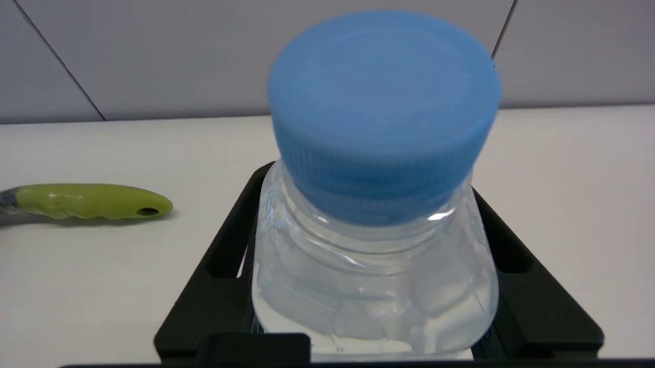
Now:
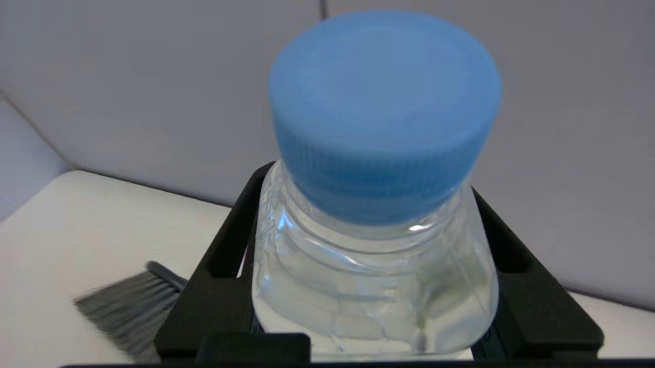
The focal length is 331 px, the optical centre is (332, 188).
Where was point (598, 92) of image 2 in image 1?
out of view
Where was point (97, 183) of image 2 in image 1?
out of view
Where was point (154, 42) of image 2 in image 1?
out of view
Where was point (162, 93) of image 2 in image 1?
out of view
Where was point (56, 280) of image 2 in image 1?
out of view
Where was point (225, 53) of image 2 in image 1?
out of view
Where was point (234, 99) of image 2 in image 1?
out of view
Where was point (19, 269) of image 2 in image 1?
out of view
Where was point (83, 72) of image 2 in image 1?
out of view
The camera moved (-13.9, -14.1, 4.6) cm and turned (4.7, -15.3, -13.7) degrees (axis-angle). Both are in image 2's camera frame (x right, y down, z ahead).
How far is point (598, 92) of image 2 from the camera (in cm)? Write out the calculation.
Match in image 1: out of view, so can't triangulate
Depth: about 18.6 cm
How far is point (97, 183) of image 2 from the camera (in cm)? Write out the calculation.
Match in image 1: out of view, so can't triangulate
Depth: about 45.0 cm
